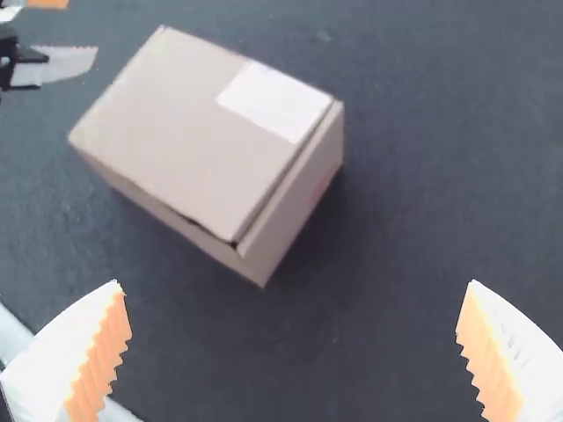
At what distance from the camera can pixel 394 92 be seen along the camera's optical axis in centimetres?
43.0

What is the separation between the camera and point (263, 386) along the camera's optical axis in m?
0.35

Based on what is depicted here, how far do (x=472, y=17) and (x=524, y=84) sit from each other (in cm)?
10.1

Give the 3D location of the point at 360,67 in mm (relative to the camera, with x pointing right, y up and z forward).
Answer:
(69, 149, 443)

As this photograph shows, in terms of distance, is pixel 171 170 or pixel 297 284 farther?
pixel 297 284

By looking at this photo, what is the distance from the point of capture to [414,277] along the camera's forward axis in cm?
37.3

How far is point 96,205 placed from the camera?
42.1 cm

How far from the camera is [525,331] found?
110 mm

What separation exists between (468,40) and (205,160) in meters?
0.32

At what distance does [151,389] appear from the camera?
360mm

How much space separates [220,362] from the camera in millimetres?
364

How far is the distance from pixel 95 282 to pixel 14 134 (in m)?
0.22

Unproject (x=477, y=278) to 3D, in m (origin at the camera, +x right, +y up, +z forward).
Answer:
(0.154, -0.046, 0.366)

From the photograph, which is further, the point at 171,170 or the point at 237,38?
the point at 237,38

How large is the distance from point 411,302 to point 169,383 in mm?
203

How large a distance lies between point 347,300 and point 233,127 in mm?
160

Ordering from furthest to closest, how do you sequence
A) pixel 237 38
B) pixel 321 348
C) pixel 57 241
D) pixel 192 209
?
pixel 237 38 > pixel 57 241 > pixel 321 348 > pixel 192 209

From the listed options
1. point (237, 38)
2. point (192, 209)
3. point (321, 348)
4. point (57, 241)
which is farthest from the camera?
point (237, 38)

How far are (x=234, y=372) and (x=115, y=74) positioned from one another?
33.2 cm

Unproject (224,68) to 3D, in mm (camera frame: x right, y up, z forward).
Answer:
(-45, 109, 328)

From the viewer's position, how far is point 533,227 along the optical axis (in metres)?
0.38

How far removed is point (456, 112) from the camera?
419 mm

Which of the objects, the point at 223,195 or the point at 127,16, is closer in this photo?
the point at 223,195
